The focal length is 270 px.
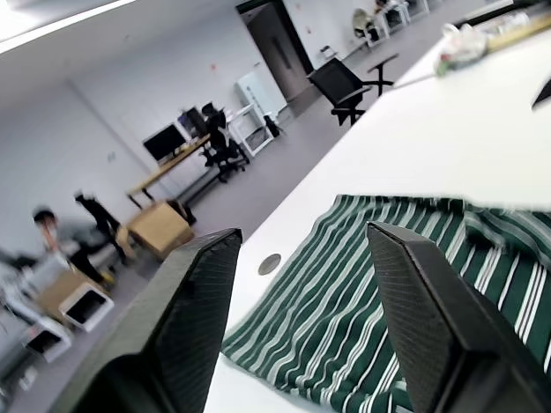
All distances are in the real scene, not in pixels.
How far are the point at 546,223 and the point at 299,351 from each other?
282mm

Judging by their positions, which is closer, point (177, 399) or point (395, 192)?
point (177, 399)

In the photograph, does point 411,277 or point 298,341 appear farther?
point 298,341

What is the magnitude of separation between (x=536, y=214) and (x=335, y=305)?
0.231 m

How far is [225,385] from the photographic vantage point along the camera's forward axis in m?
0.313

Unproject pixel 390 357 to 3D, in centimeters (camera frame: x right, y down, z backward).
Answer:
(10.3, 13.7, -23.1)

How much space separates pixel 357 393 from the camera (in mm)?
220

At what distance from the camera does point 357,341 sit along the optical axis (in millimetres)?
261

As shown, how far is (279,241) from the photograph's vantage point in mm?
522

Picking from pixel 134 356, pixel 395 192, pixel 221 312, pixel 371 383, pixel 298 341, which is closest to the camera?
pixel 134 356

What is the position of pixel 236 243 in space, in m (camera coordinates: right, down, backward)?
(-0.014, 0.013, -0.096)

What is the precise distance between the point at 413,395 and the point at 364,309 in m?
0.239

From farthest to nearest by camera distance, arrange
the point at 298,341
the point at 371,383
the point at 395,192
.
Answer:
1. the point at 395,192
2. the point at 298,341
3. the point at 371,383

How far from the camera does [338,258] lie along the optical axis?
38.2cm

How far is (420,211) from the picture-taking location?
36.8 centimetres

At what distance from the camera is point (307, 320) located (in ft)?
1.054

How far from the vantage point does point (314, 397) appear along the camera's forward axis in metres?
0.241

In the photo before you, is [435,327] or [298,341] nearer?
[435,327]

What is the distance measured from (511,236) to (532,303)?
7.5 cm

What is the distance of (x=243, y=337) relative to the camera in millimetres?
358

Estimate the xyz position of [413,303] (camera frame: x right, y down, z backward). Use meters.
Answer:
(0.034, 0.024, -0.063)

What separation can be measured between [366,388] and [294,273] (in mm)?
210
